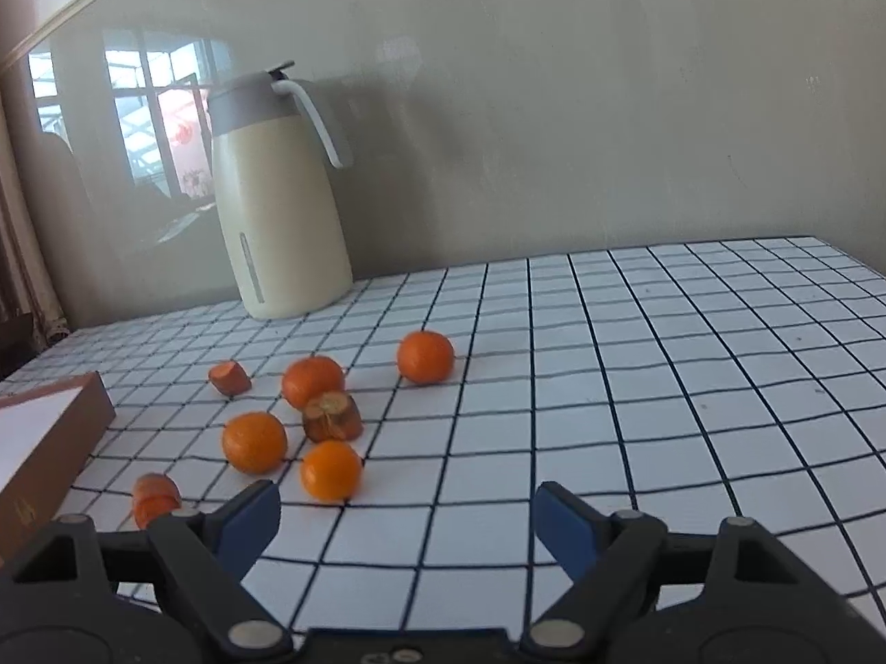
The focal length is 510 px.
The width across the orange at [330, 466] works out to 3 centimeters.
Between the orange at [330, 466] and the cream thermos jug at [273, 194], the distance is 35 centimeters.
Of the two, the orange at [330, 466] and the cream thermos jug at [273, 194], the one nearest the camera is the orange.
